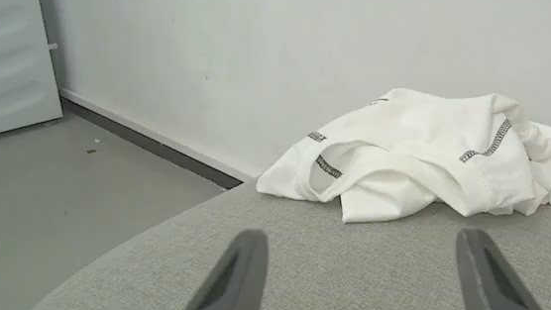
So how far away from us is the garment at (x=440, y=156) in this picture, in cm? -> 37.5 cm
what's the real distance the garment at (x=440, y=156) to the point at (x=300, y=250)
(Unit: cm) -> 13.3 cm
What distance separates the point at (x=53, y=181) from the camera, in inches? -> 50.9 in
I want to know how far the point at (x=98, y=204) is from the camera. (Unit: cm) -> 119.1 cm
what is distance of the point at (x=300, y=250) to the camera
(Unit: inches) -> 14.1 in
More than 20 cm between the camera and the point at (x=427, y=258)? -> yep
